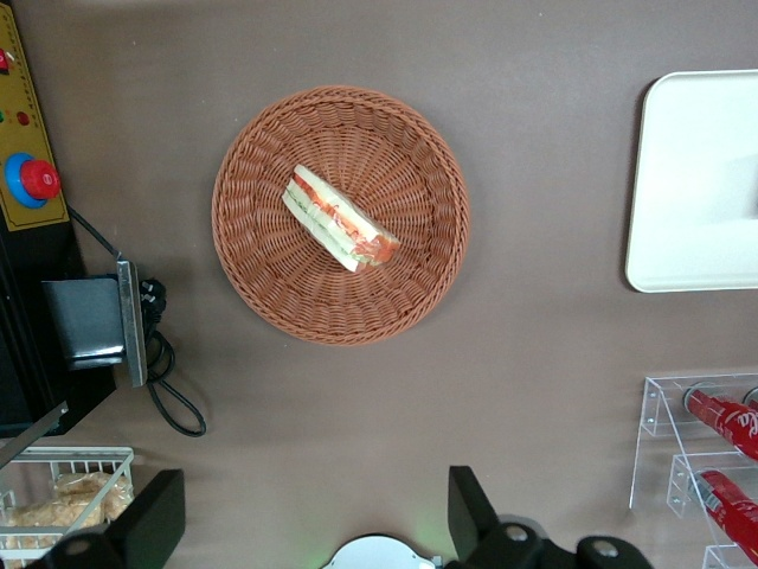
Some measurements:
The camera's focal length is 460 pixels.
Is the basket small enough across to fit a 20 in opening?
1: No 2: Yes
2
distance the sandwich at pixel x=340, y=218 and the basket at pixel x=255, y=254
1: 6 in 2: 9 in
1
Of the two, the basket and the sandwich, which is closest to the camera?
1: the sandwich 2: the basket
1
